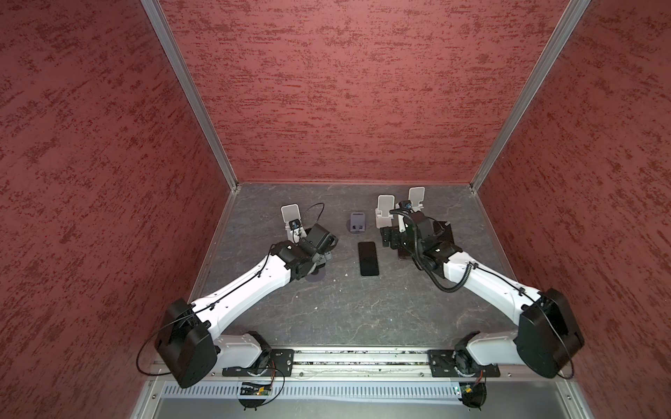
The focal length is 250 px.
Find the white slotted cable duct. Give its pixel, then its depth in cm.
(340, 394), 71.6 cm
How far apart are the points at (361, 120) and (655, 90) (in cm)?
75.6
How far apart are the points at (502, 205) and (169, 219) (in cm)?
126.3
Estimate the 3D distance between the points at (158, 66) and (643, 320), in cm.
142.7
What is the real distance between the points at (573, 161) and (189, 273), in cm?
130.8
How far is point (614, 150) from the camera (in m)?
0.63
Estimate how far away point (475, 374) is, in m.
0.74
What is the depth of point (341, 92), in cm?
90.7
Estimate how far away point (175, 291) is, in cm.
85.1
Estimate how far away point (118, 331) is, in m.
0.64
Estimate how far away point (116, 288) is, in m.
0.62
